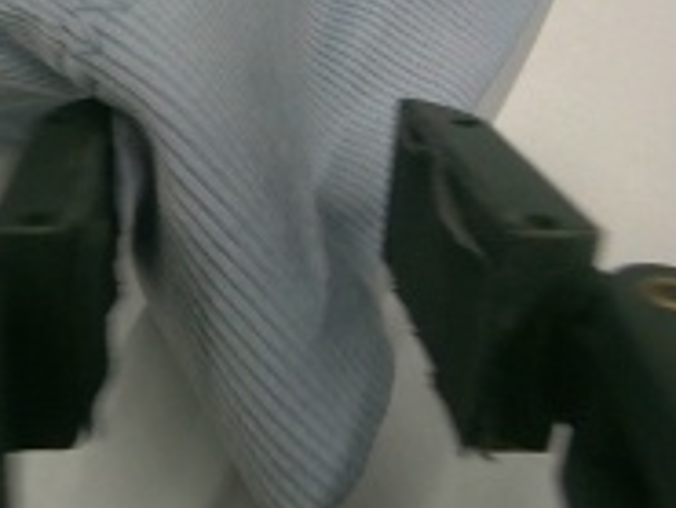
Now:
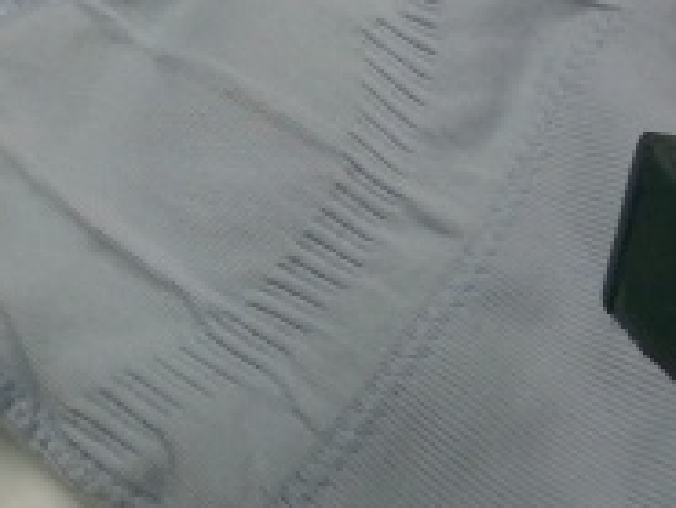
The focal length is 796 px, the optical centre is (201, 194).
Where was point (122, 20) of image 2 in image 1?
out of view
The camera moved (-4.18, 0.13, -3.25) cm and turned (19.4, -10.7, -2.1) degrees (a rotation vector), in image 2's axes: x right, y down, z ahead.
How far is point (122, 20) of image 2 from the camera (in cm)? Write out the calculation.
In image 1: out of view, so can't triangulate
Depth ≈ 20.3 cm
